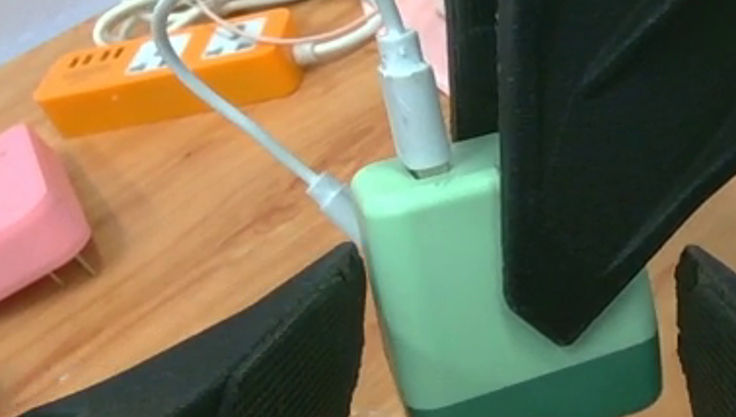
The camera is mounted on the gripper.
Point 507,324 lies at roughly 12.1 cm from the camera.
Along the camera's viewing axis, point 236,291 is 39.4 cm out.
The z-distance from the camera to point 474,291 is 12.0 cm.
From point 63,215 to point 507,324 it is 33.4 cm.
